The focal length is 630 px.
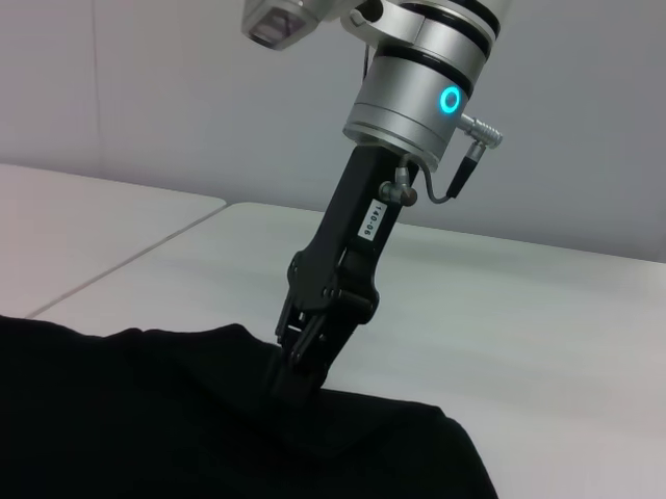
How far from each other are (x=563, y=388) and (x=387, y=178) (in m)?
0.21

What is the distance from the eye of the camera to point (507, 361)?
0.48 m

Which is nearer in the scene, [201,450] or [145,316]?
[201,450]

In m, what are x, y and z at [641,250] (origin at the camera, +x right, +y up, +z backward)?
(0.370, 0.003, -0.752)

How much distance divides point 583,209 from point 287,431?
52.8 centimetres

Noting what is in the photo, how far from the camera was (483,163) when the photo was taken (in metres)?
0.77

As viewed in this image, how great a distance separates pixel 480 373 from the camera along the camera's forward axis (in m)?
0.47

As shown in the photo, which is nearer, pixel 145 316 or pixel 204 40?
pixel 145 316

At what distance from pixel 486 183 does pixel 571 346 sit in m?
0.30

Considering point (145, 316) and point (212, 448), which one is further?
point (145, 316)

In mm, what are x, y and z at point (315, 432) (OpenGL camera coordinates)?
(-6, -104, -368)

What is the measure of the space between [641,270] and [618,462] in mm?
376

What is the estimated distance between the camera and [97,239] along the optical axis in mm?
670

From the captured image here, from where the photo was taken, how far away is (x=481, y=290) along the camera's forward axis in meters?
0.61

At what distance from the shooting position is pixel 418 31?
1.157ft

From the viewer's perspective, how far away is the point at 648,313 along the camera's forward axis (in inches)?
23.08

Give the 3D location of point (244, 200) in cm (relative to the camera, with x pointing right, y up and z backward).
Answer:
(-11.2, 7.3, -86.7)

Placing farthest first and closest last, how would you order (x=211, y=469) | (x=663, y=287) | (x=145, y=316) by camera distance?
(x=663, y=287), (x=145, y=316), (x=211, y=469)

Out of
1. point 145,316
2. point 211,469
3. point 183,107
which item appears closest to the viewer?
point 211,469

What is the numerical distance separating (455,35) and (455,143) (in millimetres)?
423

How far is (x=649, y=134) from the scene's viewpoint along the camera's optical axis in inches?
27.89

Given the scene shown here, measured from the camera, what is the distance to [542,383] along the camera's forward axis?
45.9 centimetres

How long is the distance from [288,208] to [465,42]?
1.622 ft
